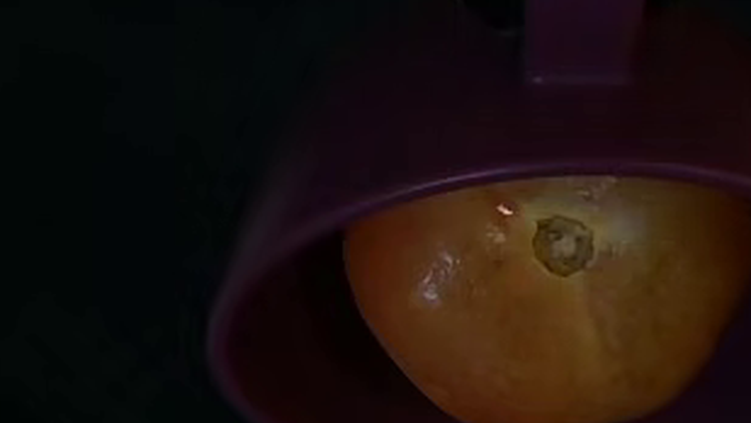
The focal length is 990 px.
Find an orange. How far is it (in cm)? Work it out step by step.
Location: (552, 302)
Edge pixels: (365, 322), (748, 292)
Size in the image = √((748 - 365)² + (322 - 292)²) = 384 px
Real size ≈ 5.7 cm
Depth = focal length × real size / size in the image = 990 × 5.7 / 384 = 14.7 cm
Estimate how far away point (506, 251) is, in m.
0.131
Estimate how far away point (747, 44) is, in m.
0.115
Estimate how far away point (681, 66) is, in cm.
10.2
